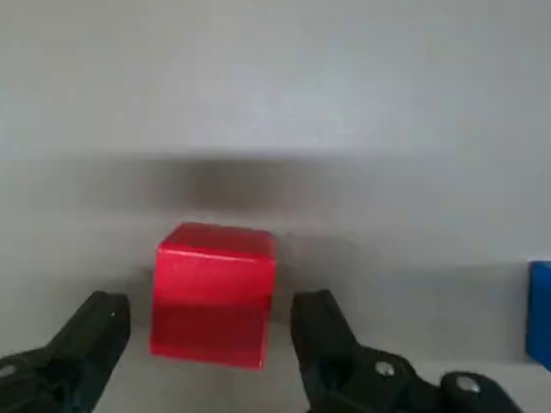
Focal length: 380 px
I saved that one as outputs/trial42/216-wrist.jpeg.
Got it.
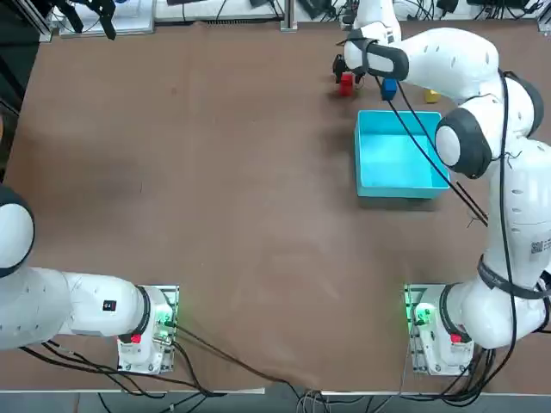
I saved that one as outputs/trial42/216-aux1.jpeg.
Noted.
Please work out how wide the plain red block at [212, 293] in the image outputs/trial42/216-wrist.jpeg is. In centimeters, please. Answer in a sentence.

The plain red block at [212, 293] in the image outputs/trial42/216-wrist.jpeg is approximately 4.9 cm in width.

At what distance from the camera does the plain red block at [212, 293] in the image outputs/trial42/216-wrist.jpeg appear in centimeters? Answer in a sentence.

The estimated depth of the plain red block at [212, 293] in the image outputs/trial42/216-wrist.jpeg from the camera is 15.5 cm.

